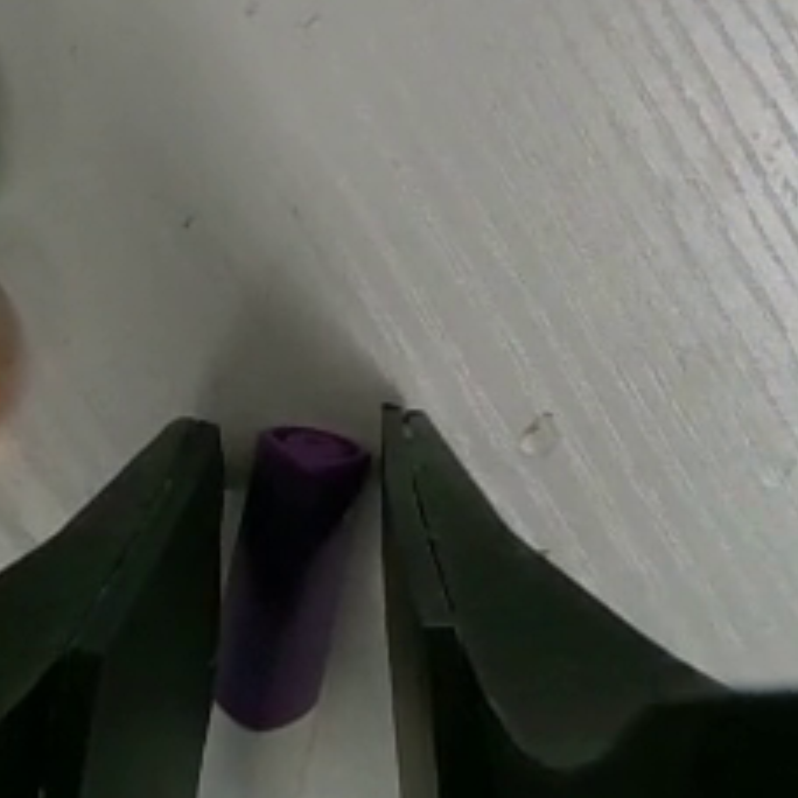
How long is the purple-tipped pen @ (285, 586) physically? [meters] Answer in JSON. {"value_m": 0.03}
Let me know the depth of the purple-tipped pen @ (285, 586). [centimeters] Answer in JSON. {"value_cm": 14}
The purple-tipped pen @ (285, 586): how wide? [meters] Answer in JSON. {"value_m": 0.01}
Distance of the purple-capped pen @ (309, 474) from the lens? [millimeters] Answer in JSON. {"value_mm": 145}
